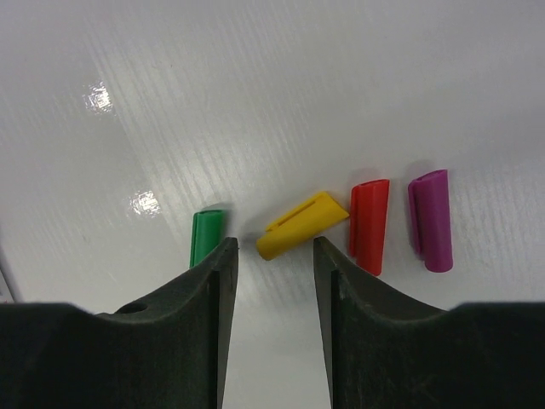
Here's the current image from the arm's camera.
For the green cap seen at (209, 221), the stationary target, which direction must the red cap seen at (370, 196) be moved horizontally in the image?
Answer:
left
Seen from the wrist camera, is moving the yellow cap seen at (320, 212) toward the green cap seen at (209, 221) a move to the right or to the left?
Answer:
left
